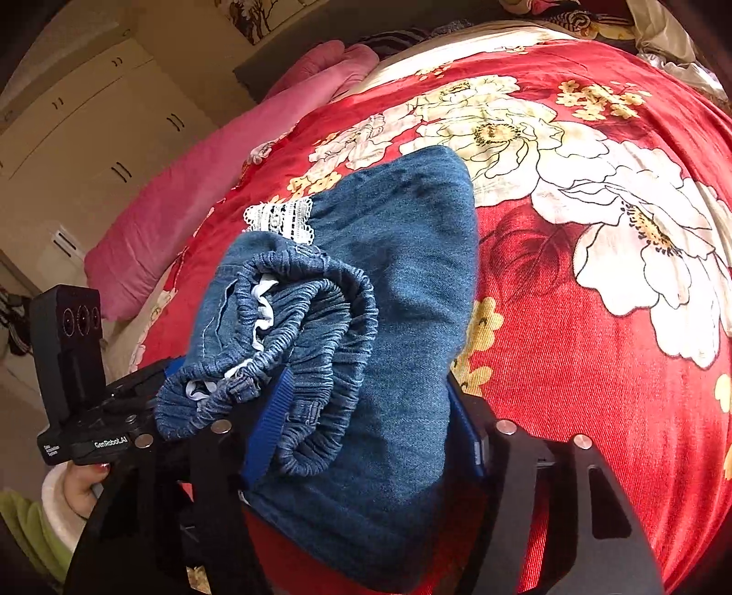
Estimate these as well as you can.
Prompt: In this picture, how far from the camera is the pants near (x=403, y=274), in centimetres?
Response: Close to 12 centimetres.

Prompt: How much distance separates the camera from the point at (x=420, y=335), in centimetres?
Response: Somewhere near 10 centimetres.

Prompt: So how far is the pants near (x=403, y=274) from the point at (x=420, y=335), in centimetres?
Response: Looks like 3 centimetres.

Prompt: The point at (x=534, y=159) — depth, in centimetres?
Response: I'd say 14 centimetres.

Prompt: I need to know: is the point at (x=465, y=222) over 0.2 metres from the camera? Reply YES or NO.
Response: NO

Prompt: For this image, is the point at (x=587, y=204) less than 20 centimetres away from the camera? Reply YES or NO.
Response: YES

